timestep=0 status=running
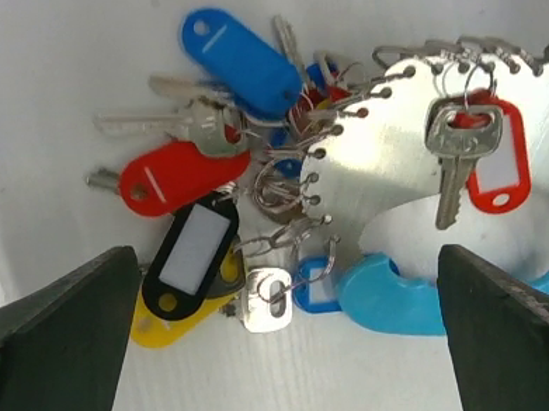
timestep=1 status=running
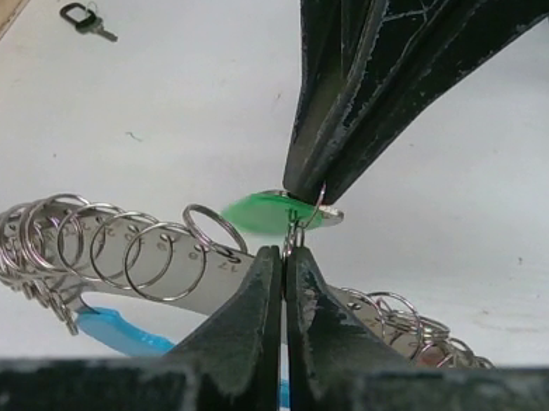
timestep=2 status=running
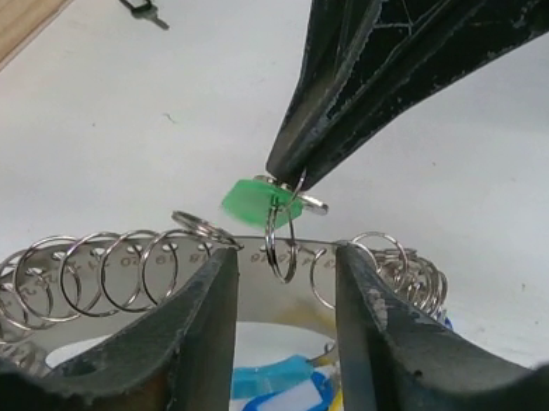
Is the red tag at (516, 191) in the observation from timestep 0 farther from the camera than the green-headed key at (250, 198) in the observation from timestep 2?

yes

